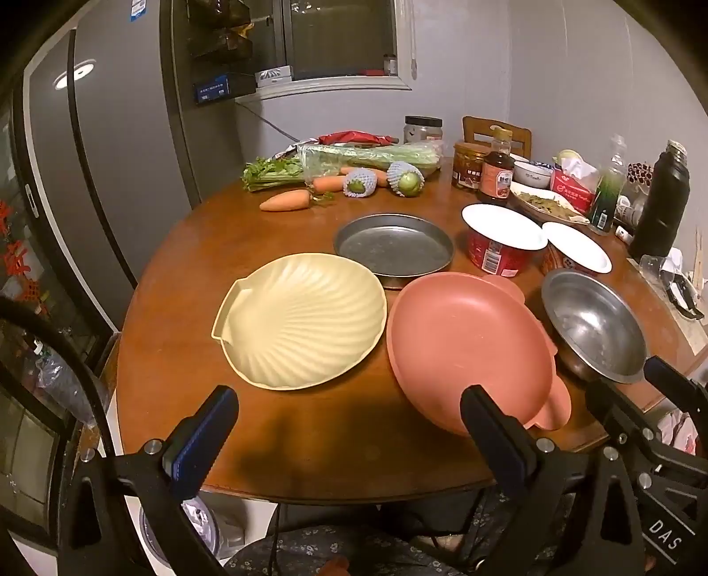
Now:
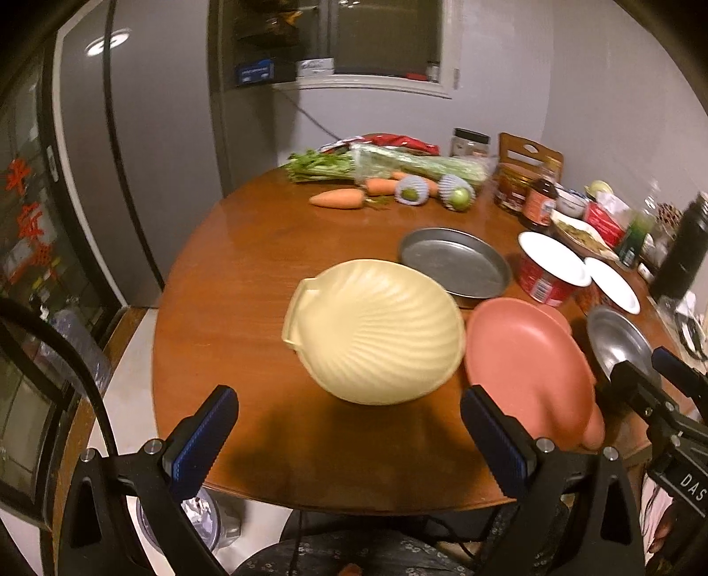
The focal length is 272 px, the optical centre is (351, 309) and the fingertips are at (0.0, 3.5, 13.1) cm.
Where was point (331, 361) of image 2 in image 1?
[258, 353]
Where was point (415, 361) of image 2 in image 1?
[339, 347]
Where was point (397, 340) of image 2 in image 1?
[323, 328]
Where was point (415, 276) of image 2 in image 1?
[346, 264]
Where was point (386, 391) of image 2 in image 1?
[304, 376]
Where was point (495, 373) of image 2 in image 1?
[434, 352]
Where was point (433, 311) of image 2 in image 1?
[361, 296]
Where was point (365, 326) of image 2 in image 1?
[294, 318]
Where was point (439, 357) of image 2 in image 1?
[363, 340]
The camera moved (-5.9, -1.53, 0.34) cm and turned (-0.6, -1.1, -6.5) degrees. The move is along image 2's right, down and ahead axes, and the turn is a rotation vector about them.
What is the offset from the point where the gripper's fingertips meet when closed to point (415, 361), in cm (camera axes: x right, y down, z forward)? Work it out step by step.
In image 1: (339, 347)
Lens distortion: small
Corrected for the turn = (339, 347) rotated by (0.6, 1.1, 6.5) degrees = (340, 343)
Disparity in x = 340 - 415 = -75 px
Pixels from centre = 340 - 351 = -11 px
Depth = (focal length × move right - pixels from centre × move ahead) / disparity = (272 × (-5.9) - (-11) × 0.34) / (-75) = (-1604.8 - (-3.74)) / (-75) = -1601.06 / (-75) = 21.3 cm
Right of the camera ≈ 5.1 cm
Down from the camera ≈ 4.2 cm
From the fingertips = (right, down, depth) - fingertips = (5.1, 4.2, 21.3) - (0.0, 3.5, 13.1) = (5.1, 0.7, 8.2) cm
Is that point where the fingertips would close? no
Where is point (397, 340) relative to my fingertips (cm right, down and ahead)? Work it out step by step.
In image 1: (323, 328)
Lens distortion: small
Corrected for the turn = (323, 328) rotated by (0.6, 1.1, 6.5) degrees = (326, 322)
Disparity in x = 326 - 397 = -71 px
Pixels from centre = 326 - 351 = -25 px
Depth = (focal length × move right - pixels from centre × move ahead) / disparity = (272 × (-5.9) - (-25) × 0.34) / (-71) = (-1604.8 - (-8.5)) / (-71) = -1596.3 / (-71) = 22.5 cm
Right of the camera = (x - centre x) × depth / focal length = (397 - 351) × 22.5 / 272 = 3.8 cm
Down from the camera = (y - centre y) × depth / focal length = (340 - 309) × 22.5 / 272 = 2.6 cm
From the fingertips = (right, down, depth) - fingertips = (3.8, 2.6, 22.5) - (0.0, 3.5, 13.1) = (3.8, -0.9, 9.4) cm
Is that point where the fingertips would close? no
